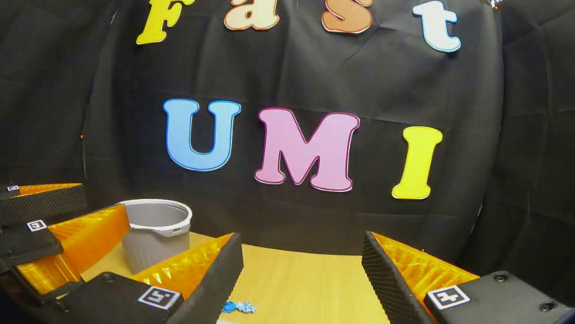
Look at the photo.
what is distance of the spot at pixel <264, 130> to the camera
Use inches.
About 34.6 inches
what is distance of the spot at pixel <260, 316> to the camera
Use inches.
About 19.2 inches
what is distance of the spot at pixel <124, 67> to the camera
Use inches.
About 36.4 inches
what is distance of the spot at pixel <297, 136> to the camera
Use inches.
About 33.8 inches
what is distance of the spot at pixel <198, 117> to the camera
Use inches.
About 35.9 inches
what is distance of the spot at pixel <353, 58> to the camera
Use inches.
About 31.3 inches
Quick one: depth of the spot at pixel <417, 185> (inches)?
About 32.9 inches
How long would a straight line from the spot at pixel <198, 117> to the spot at pixel <124, 67> be (inches)?
About 21.2 inches
